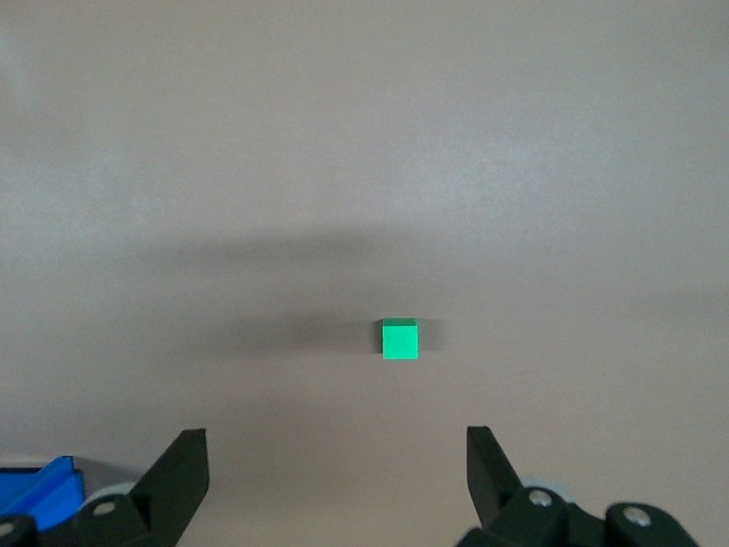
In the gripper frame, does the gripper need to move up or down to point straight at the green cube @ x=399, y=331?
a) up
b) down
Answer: b
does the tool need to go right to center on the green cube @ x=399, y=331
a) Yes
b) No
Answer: a
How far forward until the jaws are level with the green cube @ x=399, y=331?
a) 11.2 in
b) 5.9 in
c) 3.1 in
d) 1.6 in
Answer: a
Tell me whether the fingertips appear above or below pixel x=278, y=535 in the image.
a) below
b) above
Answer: b
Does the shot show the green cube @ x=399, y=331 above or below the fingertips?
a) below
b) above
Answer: b
